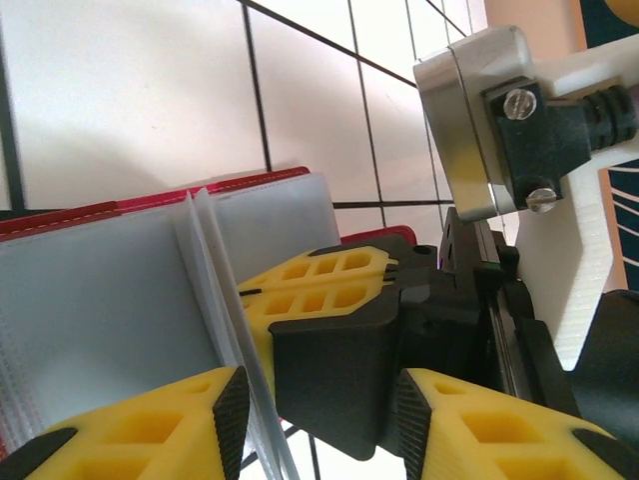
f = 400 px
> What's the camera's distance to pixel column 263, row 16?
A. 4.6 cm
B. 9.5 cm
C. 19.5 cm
C
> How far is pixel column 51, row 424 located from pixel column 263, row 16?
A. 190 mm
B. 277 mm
A
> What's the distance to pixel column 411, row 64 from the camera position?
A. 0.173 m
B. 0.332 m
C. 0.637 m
B
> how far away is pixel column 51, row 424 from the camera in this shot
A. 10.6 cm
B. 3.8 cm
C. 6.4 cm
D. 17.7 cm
A
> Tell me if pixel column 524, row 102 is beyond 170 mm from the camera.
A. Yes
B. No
B
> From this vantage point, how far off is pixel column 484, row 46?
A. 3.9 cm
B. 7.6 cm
B
